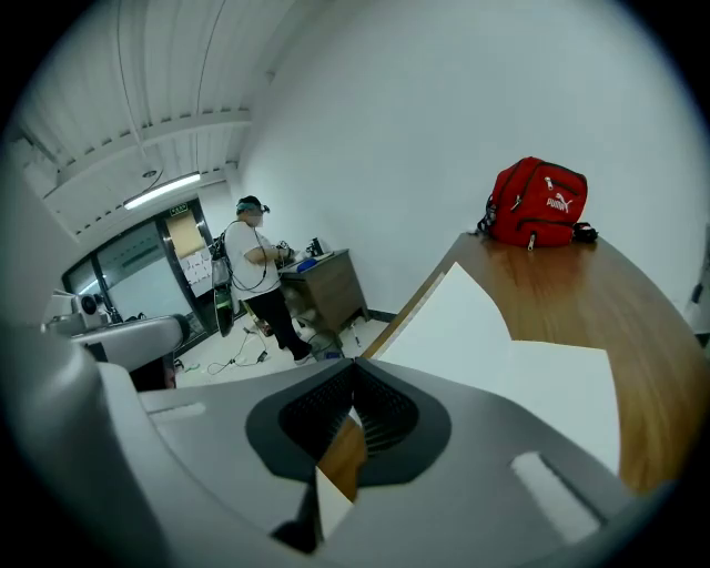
Input: Determine the distance from the spot at pixel <288, 129> to the spot at pixel <351, 272>. [m]
Output: 1.44 metres.
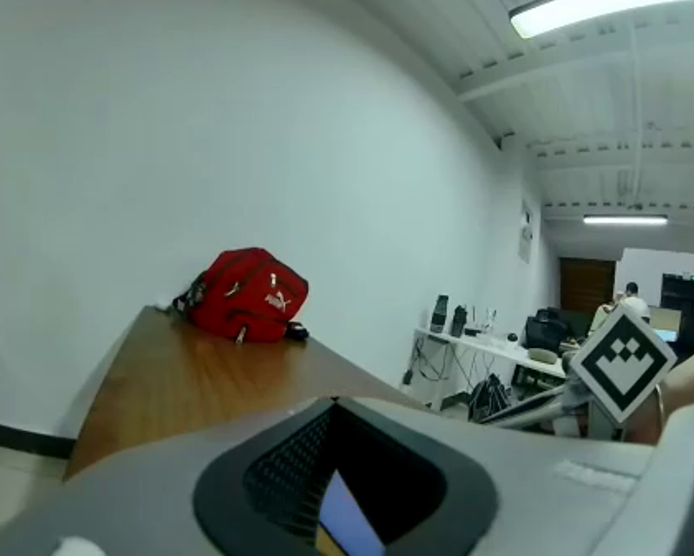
Input: Determine the distance from the spot at pixel <416, 363> to the spot at pixel <317, 335>. [m]
Output: 0.84 metres.
